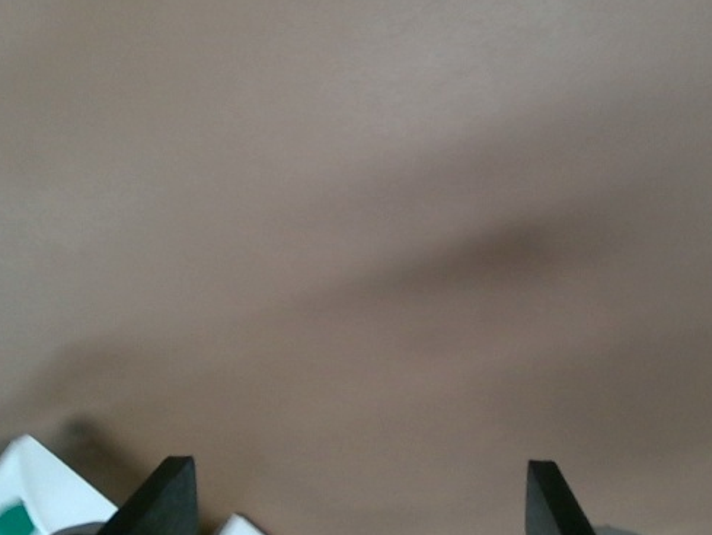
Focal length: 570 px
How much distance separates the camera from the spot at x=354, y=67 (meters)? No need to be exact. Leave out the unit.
0.44
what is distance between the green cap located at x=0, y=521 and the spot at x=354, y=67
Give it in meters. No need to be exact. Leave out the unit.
0.51
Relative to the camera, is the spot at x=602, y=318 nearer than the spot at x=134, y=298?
Yep
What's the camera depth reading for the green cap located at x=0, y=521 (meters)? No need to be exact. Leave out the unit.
0.54
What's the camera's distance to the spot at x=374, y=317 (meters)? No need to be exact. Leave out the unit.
0.50
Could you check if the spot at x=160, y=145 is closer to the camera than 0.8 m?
Yep
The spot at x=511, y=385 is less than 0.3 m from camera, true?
Nope
